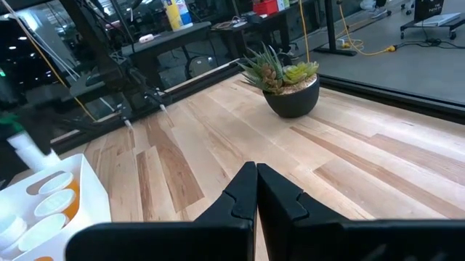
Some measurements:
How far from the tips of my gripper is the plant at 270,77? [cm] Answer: Distance is 31.2 centimetres.
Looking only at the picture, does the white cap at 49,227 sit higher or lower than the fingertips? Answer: In the picture, the white cap at 49,227 appears lower than the fingertips.
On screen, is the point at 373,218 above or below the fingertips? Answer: The point at 373,218 appears below the fingertips in the picture.
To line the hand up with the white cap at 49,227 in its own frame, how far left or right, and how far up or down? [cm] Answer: Go 21.6 centimetres left and 13.3 centimetres down.
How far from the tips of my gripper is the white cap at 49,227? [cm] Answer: Distance is 27.5 centimetres.
